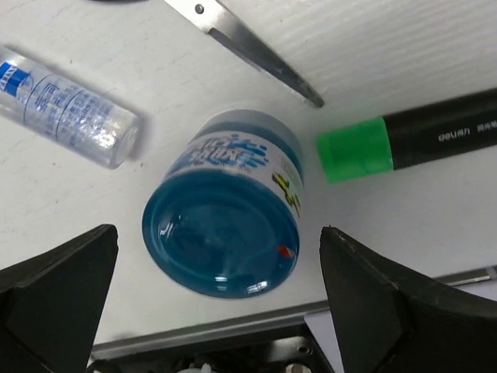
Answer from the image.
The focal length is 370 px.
### Is the green-ended highlighter at (424, 136) to your left, gripper-wise?
no

### Where does the blue round tub at (223, 208) sit laterally compared with the fingertips, in inches?
0.1 inches right

### How far to go forward till I'm level with the green-ended highlighter at (424, 136), in inches?
around 1.6 inches

### Compute the depth of the blue round tub at (223, 208) in camera coordinates. (in inches)
around 5.4 inches

